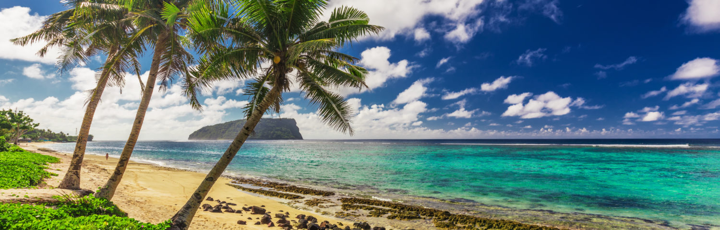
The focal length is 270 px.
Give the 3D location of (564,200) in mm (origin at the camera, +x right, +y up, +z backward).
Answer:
(10956, -4596, -14703)

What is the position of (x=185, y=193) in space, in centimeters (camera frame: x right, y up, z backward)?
(-918, -414, -1438)

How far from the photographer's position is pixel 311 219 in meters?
9.90

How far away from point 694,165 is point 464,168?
83.6 feet

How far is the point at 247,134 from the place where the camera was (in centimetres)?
622

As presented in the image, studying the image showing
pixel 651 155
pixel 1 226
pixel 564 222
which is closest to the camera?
pixel 1 226

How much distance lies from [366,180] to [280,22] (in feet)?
53.5

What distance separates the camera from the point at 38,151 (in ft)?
124

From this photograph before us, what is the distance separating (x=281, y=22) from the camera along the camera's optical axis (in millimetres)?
6176

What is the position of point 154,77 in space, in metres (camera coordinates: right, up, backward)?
(-6.29, 1.14, -8.38)

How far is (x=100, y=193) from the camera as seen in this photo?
783 cm

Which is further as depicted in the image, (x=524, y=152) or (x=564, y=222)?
(x=524, y=152)

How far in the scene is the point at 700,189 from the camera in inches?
674

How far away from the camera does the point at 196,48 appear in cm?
792

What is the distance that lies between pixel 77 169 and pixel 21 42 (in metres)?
4.76

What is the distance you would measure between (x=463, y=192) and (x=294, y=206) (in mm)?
10095

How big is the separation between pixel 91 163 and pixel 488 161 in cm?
4516

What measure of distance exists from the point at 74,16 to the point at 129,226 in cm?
746

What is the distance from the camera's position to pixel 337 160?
40312mm

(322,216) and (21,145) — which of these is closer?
(322,216)

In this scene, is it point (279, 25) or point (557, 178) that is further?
point (557, 178)

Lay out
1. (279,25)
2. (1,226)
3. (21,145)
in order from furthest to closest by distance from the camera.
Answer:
(21,145)
(279,25)
(1,226)

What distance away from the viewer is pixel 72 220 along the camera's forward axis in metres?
4.41
